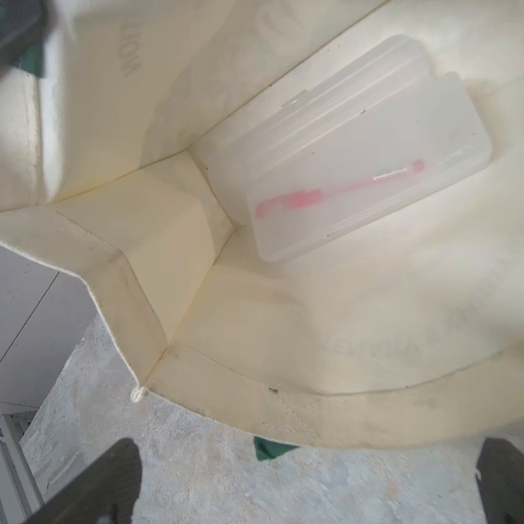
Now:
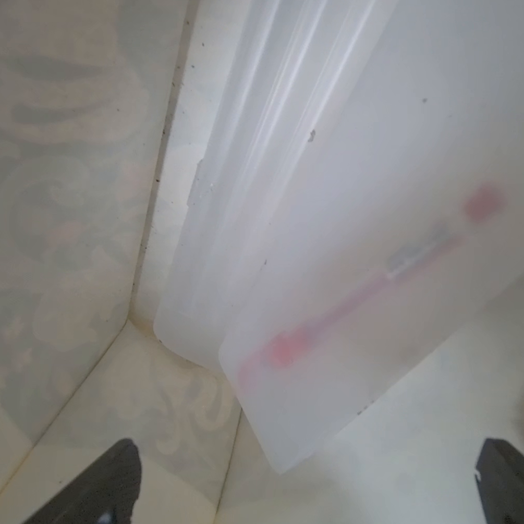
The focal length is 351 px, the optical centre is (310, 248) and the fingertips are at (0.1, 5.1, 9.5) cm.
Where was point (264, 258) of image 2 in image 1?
[313, 151]
